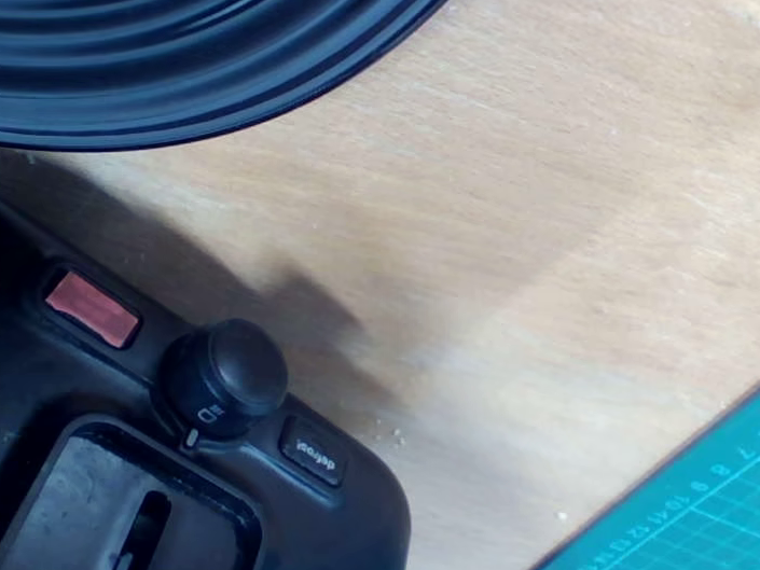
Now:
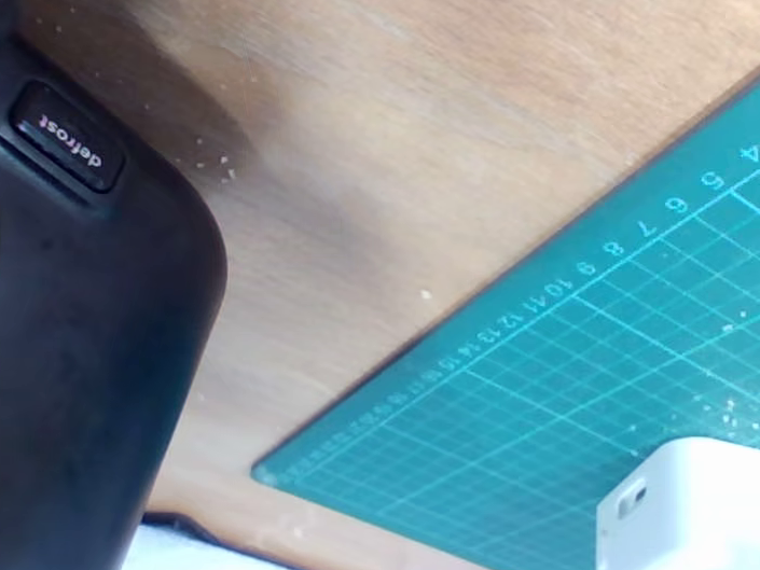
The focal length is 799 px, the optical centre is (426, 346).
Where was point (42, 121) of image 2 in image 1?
[298, 444]
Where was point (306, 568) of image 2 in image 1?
out of view
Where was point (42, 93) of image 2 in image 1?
[296, 423]
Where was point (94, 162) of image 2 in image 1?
[330, 465]
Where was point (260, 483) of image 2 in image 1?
out of view
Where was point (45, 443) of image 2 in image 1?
out of view
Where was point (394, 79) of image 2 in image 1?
[529, 368]
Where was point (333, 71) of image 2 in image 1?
[483, 367]
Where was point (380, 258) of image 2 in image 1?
[522, 490]
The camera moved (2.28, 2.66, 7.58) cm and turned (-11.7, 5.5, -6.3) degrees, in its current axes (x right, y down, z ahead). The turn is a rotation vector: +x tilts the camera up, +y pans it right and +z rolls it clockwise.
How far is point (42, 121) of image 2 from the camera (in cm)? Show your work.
Match in image 1: (298, 444)
Lens distortion: small
Without the rotation = (298, 444) rotated by (11.7, -5.5, 6.3) degrees = (217, 262)
Disparity in x = 217 - 42 = 175 px
Pixels from centre = 217 - 426 = -209 px
Depth = (focal length * move right - pixels from centre * move ahead) / disparity = (799 * 2.28 - (-209) * 7.58) / 175 = (1821.72 - (-1584.22)) / 175 = 3405.94 / 175 = 19.5 cm
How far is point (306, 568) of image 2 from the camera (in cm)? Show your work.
Match in image 1: out of view, so can't triangulate
Depth: about 61.6 cm
